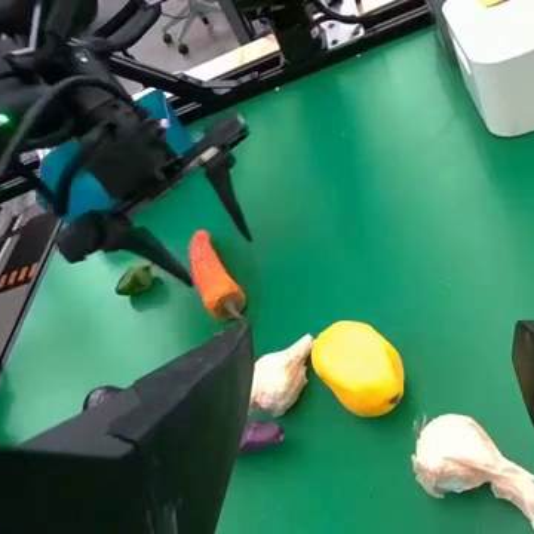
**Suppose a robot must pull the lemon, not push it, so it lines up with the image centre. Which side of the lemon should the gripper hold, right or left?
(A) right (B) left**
B

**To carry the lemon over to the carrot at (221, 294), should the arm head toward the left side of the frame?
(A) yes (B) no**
A

